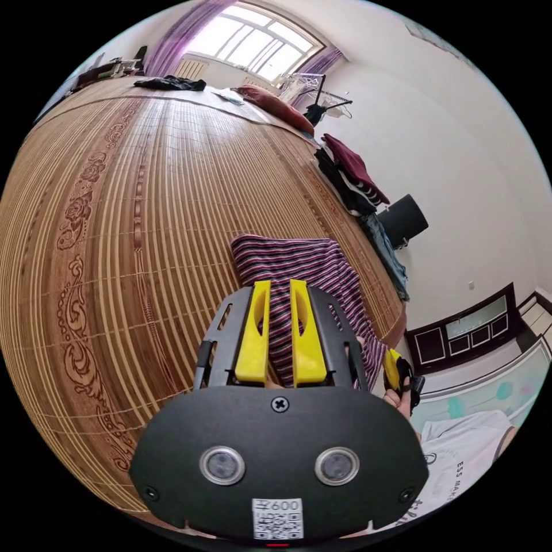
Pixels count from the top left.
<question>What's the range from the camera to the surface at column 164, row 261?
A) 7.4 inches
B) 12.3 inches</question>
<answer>A</answer>
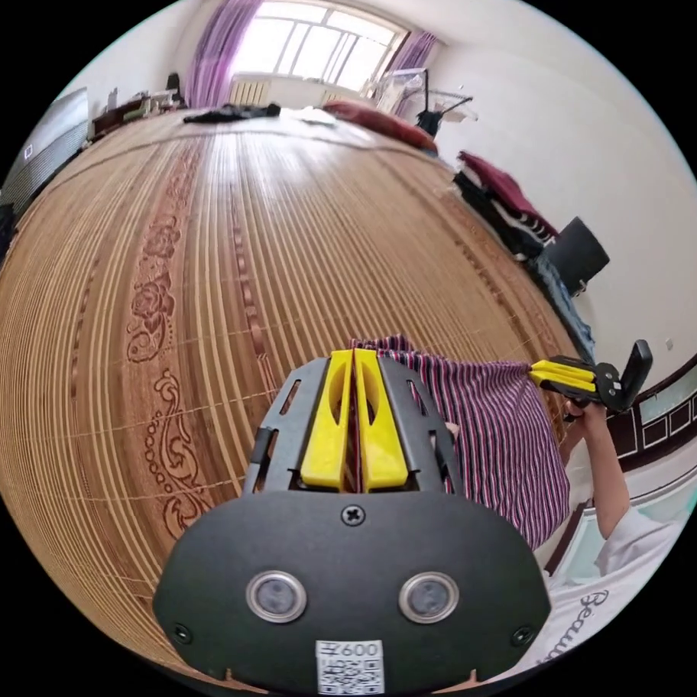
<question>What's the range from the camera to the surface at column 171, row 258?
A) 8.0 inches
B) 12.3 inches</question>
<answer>A</answer>
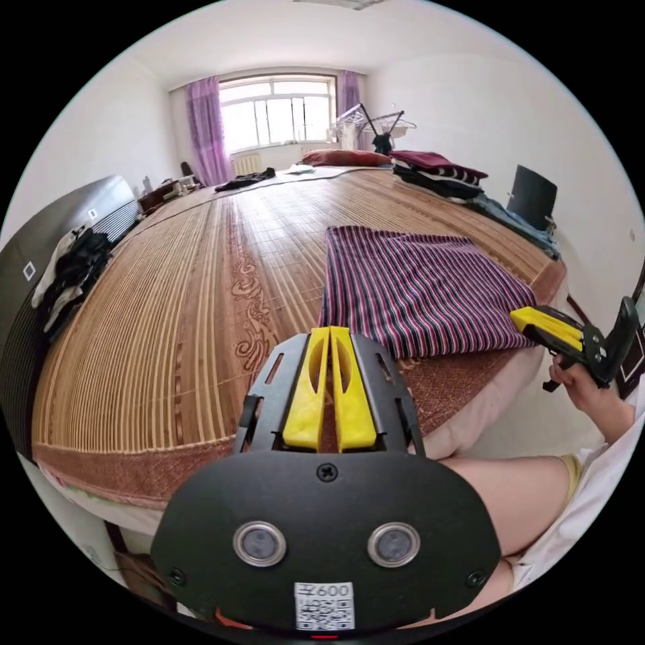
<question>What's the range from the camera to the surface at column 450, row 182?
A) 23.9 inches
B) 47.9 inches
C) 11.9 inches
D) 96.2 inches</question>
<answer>A</answer>
